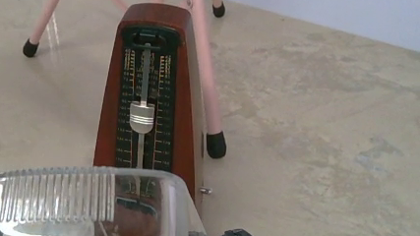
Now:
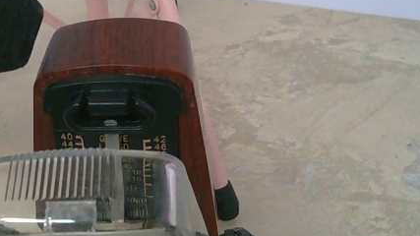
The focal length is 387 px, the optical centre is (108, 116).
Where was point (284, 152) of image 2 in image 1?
[273, 127]
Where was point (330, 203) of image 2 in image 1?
[294, 163]
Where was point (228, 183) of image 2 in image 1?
[221, 133]
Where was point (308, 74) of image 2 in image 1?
[313, 79]
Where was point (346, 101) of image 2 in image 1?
[336, 102]
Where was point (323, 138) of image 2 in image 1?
[306, 123]
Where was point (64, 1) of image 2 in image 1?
out of view
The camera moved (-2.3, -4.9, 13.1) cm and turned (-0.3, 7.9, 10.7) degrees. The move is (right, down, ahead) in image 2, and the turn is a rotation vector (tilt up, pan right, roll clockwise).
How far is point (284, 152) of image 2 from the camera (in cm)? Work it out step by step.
In image 1: (273, 127)
Lens distortion: small
With the camera's turn undone = (273, 127) rotated by (0.3, -7.9, -10.7) degrees = (212, 100)
Shift in x = 212 - 284 = -72 px
Pixels from centre = 212 - 108 = 104 px
Depth = (focal length · move right - pixels from centre · move ahead) / shift = (387 · (-2.3) - 104 · 13.1) / (-72) = (-890.1 - 1362.4) / (-72) = -2252.5 / (-72) = 31.3 cm
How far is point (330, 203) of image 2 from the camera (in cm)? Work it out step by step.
In image 1: (294, 163)
Lens distortion: small
With the camera's turn undone = (294, 163) rotated by (0.3, -7.9, -10.7) degrees = (237, 130)
Shift in x = 237 - 330 = -93 px
Pixels from centre = 237 - 108 = 129 px
Depth = (focal length · move right - pixels from centre · move ahead) / shift = (387 · (-2.3) - 129 · 13.1) / (-93) = (-890.1 - 1689.9) / (-93) = -2580 / (-93) = 27.7 cm
